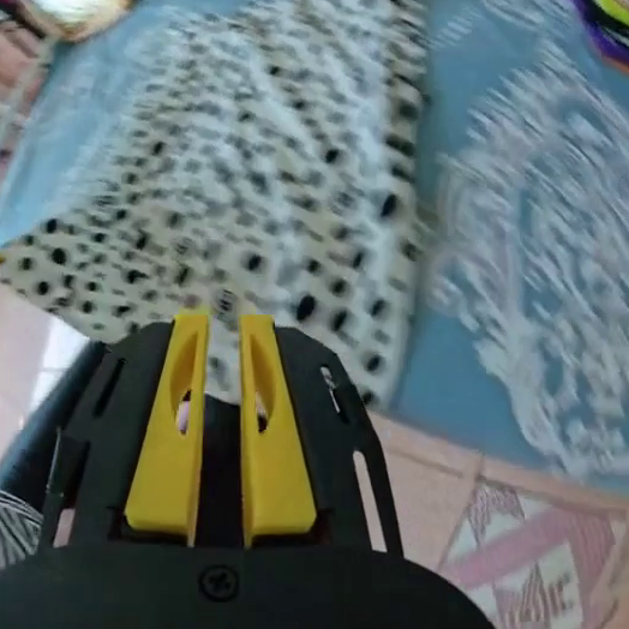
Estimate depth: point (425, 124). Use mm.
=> 445
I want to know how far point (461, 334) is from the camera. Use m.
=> 0.377
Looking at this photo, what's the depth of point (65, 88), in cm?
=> 86.5
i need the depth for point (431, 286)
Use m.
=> 0.399
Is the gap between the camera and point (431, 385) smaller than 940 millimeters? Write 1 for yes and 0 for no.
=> 1
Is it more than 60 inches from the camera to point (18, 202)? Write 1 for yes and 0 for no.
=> 0
